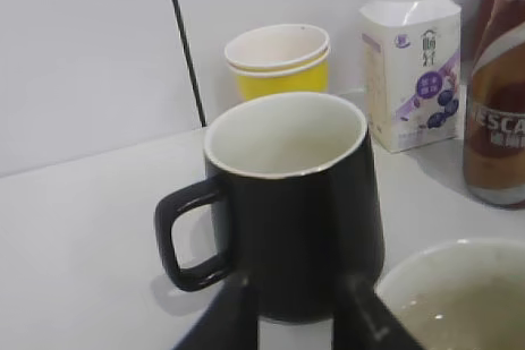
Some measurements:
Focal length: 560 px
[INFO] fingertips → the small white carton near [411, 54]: 11 inches
